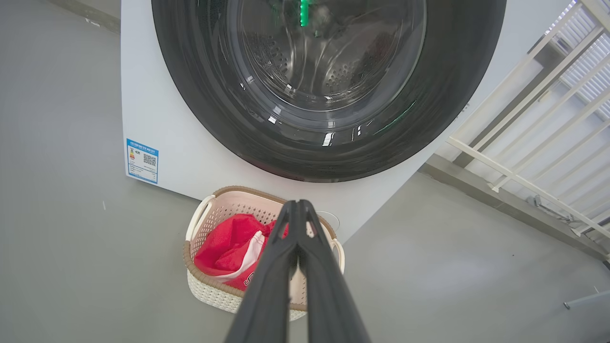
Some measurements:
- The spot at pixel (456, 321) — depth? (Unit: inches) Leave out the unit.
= 31.3
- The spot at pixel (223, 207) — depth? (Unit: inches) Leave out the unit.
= 20.3
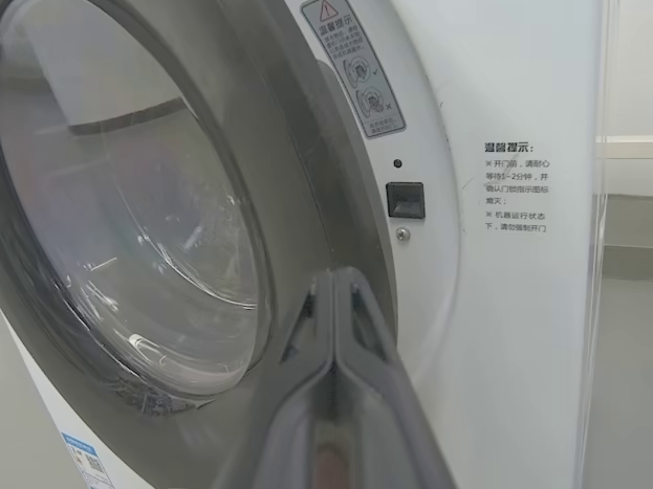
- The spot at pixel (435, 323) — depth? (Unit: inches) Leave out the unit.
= 13.0
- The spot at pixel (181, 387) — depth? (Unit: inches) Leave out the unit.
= 18.4
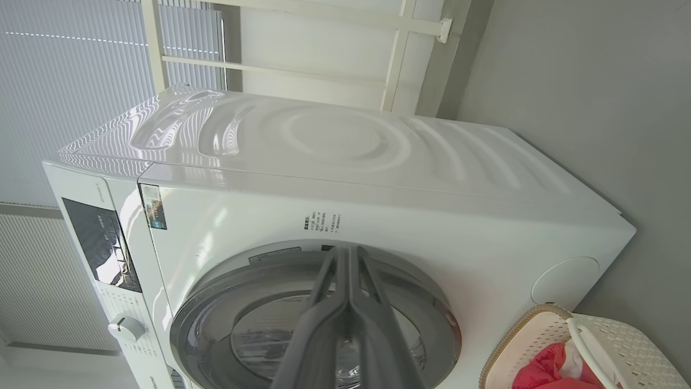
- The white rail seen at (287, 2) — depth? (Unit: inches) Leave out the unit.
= 46.4
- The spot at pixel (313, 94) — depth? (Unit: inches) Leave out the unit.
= 54.8
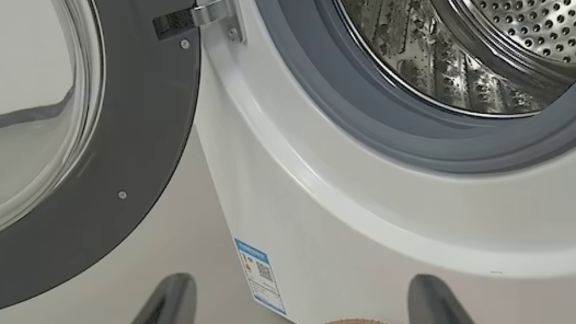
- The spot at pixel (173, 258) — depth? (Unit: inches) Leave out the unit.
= 38.8
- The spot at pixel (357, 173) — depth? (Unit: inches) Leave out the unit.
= 20.2
